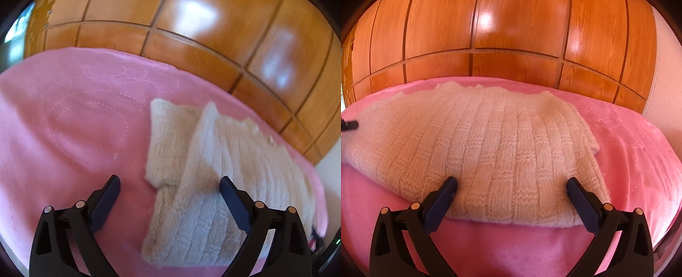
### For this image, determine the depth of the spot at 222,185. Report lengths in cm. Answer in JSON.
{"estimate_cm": 11.6}

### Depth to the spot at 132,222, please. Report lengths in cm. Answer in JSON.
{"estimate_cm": 9.3}

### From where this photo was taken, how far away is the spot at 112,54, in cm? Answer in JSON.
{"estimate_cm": 36.6}

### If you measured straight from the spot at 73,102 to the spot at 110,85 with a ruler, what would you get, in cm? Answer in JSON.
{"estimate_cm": 8.8}

